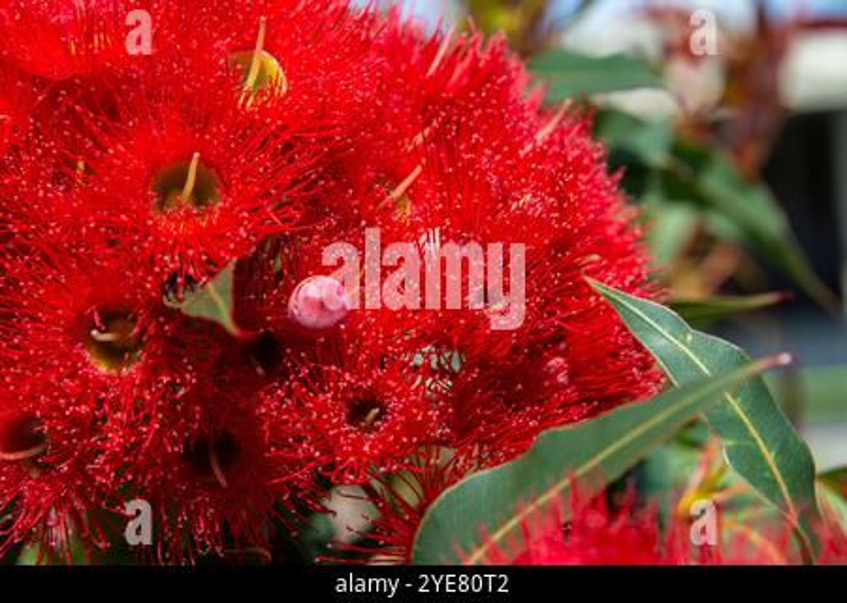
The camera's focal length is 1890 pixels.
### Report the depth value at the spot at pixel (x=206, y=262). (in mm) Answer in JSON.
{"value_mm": 368}

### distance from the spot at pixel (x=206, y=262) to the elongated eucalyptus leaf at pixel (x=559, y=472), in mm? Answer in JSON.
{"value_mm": 82}

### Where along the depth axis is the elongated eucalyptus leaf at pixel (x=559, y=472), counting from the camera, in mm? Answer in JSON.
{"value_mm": 340}

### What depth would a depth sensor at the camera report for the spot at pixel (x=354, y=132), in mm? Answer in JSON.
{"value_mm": 389}

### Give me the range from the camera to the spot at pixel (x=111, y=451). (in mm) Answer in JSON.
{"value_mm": 365}

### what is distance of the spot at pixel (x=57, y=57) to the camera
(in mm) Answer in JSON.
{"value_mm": 380}

